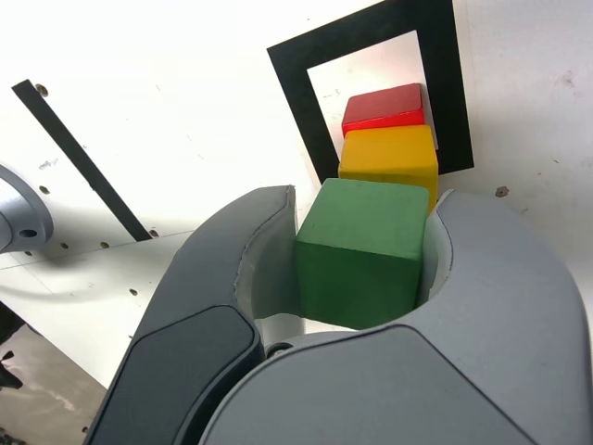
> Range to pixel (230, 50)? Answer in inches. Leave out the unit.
8.3
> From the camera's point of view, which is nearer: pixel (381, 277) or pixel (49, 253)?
pixel (381, 277)
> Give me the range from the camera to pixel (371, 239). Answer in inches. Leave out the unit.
4.1
